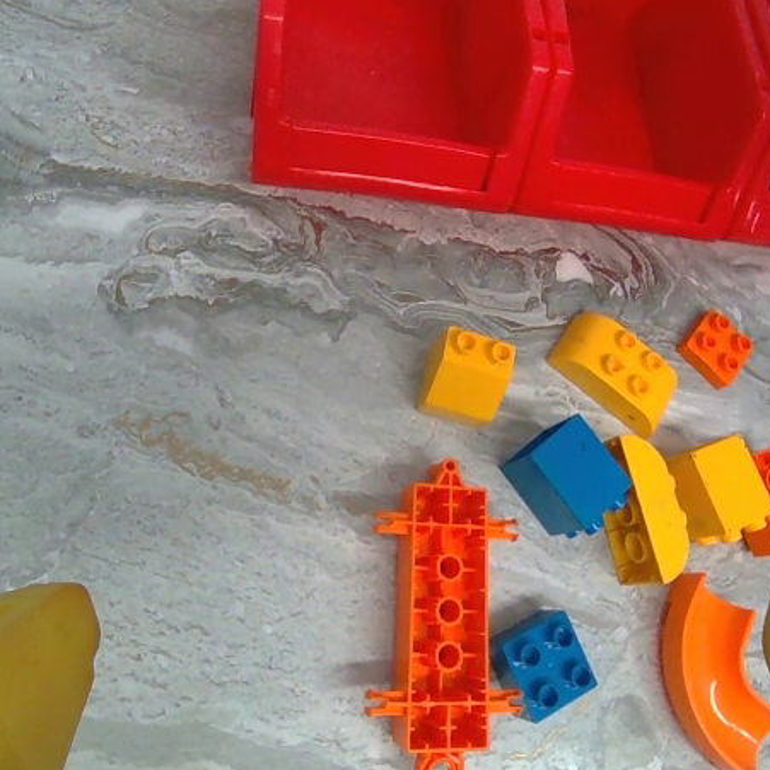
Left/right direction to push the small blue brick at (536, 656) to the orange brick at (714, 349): right.
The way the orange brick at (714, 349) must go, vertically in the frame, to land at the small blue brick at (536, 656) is down.
